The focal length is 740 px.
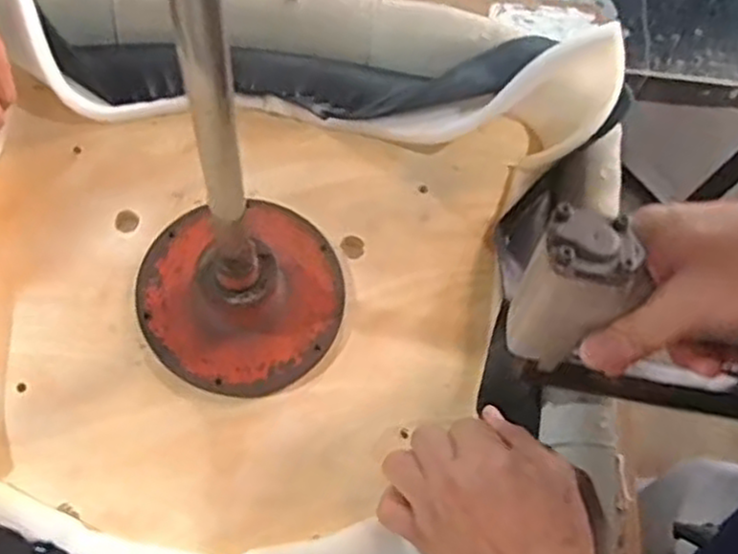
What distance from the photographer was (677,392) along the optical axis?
1.590 ft

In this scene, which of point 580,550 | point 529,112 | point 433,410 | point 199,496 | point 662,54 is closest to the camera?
point 580,550

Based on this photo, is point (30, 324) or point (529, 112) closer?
point (30, 324)

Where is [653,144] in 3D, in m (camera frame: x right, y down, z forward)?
(0.666, -0.304, 1.883)

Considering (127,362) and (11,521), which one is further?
(127,362)

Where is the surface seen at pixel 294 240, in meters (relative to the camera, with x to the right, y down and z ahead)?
(-0.056, -0.025, 0.541)

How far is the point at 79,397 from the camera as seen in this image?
1.614ft

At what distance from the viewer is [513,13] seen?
71.3 cm

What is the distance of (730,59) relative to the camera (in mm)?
1106

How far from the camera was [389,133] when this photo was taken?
59.0 cm

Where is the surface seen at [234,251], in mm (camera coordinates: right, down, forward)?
(-82, -15, 447)

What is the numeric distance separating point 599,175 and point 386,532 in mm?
308

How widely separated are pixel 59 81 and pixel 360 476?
0.364 meters

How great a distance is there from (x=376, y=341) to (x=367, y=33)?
25.4 cm

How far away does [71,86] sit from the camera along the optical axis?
1.831 feet

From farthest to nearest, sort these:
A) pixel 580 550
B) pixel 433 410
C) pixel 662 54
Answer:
pixel 662 54, pixel 433 410, pixel 580 550

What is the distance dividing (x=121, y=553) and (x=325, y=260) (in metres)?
0.243

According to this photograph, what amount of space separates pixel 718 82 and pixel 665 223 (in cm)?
77.7

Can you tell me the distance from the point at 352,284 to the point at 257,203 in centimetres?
9.3

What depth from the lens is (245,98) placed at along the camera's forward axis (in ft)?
1.913

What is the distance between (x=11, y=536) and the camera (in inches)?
17.17

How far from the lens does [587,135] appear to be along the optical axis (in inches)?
22.68

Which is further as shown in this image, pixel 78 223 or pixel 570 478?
pixel 78 223
